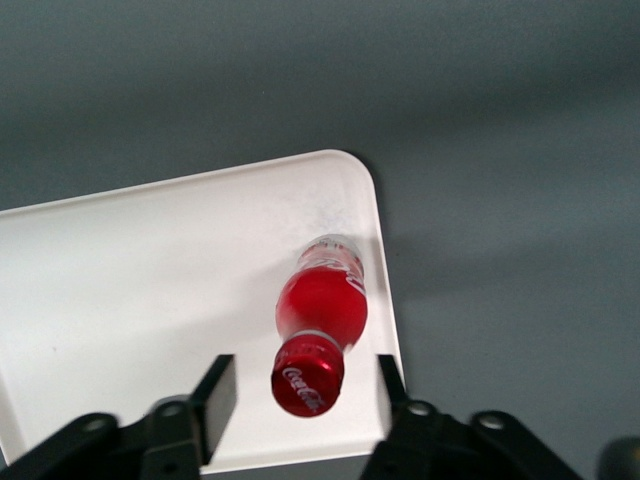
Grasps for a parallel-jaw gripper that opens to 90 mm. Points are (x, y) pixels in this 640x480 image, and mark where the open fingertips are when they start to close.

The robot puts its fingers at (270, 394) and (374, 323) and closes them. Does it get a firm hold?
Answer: Yes

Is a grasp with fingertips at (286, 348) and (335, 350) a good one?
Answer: No

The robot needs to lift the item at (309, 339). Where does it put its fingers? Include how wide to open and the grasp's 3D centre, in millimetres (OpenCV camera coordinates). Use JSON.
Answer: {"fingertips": [[255, 340], [366, 357]], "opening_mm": 50, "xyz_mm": [-6, 48, 171]}

